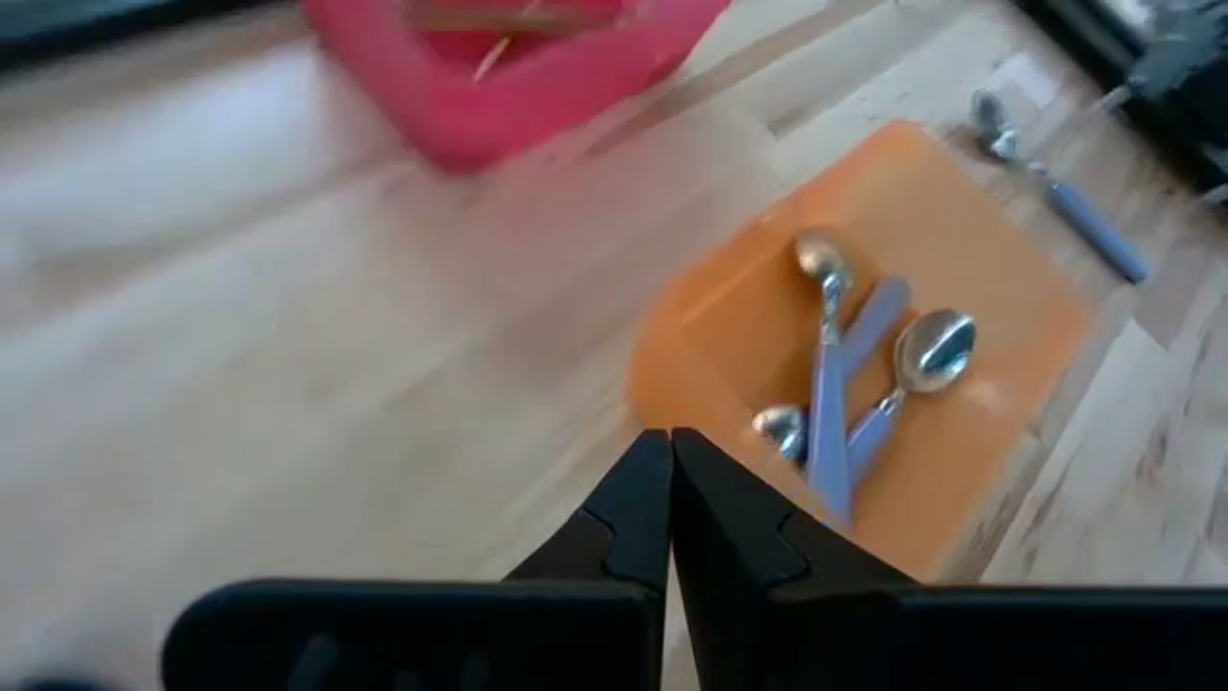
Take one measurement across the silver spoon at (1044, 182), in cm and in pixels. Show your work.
Actual span ≈ 15.9 cm
Endpoints: (972, 103), (1133, 281)
Apparent span = √((1133 - 972)² + (281 - 103)²) = 240 px
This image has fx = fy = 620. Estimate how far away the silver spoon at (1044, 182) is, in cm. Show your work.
Distance from the camera = focal length × actual span / apparent span = 620 × 15.9 / 240 = 41.1 cm
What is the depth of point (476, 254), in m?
0.27
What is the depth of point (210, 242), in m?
0.23
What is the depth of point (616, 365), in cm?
26.5
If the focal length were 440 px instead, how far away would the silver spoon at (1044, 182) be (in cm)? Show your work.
Distance from the camera = focal length × actual span / apparent span = 440 × 15.9 / 240 = 29.1 cm
